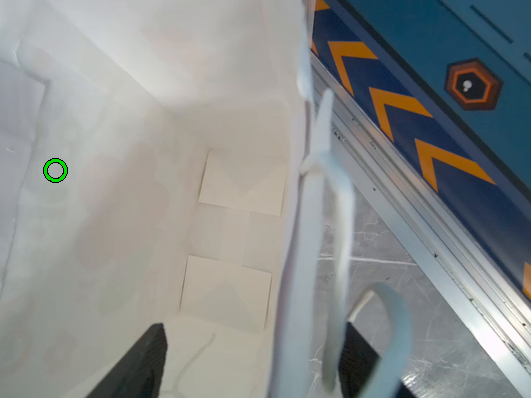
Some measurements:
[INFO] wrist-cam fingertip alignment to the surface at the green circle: 4.5 inches left, 1.2 inches up
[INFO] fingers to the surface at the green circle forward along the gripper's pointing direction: 3.1 inches
